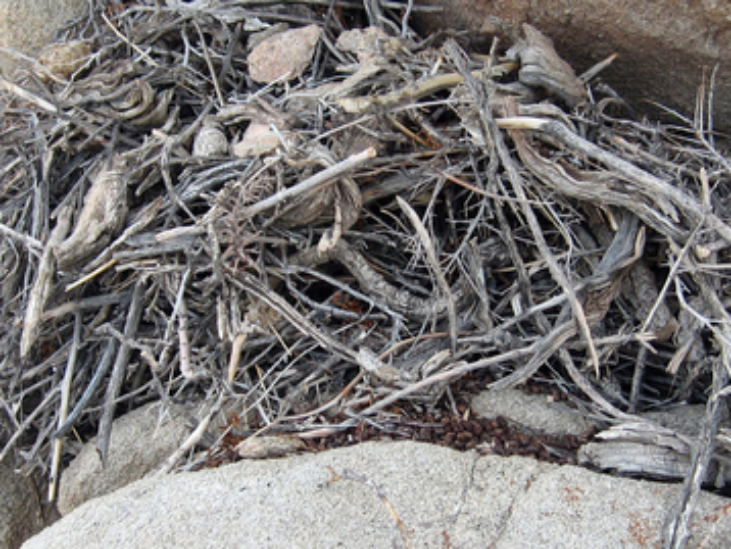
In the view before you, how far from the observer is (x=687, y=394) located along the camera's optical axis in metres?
2.23

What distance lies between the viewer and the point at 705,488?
2.02 metres

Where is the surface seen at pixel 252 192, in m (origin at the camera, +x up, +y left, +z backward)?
(0.16, 0.23, -2.36)

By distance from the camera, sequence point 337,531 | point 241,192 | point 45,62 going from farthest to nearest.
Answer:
point 45,62, point 241,192, point 337,531

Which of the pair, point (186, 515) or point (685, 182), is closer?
point (186, 515)

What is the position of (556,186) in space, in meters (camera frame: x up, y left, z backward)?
(0.17, -0.37, -2.23)

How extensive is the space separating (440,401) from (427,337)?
0.41 ft

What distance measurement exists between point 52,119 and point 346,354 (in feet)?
3.37

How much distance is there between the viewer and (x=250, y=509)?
6.55ft

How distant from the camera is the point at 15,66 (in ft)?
10.4

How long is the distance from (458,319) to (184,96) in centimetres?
95

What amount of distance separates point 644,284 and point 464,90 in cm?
53

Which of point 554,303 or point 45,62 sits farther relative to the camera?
point 45,62

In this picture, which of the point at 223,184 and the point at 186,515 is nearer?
the point at 186,515

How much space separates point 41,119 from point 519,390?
4.42ft

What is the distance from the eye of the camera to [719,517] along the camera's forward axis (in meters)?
1.92

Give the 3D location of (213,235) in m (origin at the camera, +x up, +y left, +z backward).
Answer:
(0.08, 0.30, -2.32)

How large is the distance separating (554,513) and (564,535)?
0.05m

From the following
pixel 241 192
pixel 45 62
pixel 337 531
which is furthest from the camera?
pixel 45 62

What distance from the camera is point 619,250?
7.17 feet

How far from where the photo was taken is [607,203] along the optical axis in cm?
221

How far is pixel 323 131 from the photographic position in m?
2.38

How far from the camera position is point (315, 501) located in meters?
2.00
